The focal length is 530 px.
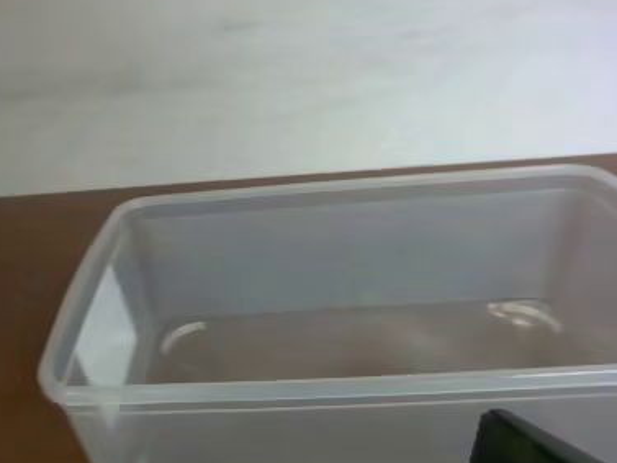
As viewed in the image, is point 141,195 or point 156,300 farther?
point 141,195

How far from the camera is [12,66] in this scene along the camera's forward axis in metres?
0.56

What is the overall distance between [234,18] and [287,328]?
339 millimetres

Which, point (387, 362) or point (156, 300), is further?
point (156, 300)

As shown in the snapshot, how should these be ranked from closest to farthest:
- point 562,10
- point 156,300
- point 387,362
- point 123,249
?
point 123,249 < point 387,362 < point 156,300 < point 562,10

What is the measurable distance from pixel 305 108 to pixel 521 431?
544mm

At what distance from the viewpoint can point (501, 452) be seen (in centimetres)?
9.1

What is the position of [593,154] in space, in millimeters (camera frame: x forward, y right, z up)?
(652, 315, 85)

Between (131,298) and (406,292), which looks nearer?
(131,298)

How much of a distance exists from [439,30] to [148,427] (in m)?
0.50

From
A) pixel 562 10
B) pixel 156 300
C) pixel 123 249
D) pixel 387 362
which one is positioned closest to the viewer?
pixel 123 249

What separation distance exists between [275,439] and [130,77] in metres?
0.47

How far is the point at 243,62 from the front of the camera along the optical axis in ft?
1.89

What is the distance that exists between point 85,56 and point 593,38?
1.731 ft

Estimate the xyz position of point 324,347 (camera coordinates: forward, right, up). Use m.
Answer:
(0.373, 0.010, -0.081)

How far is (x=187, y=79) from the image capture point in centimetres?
57.8

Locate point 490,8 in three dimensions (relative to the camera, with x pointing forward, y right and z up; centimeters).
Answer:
(57.0, 17.8, 22.1)

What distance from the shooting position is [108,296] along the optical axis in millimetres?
290

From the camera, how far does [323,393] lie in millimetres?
209

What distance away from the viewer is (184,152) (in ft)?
2.03

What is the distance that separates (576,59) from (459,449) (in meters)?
0.50

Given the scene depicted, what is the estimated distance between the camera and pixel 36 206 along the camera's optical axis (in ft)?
1.95

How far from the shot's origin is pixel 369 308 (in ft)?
1.33
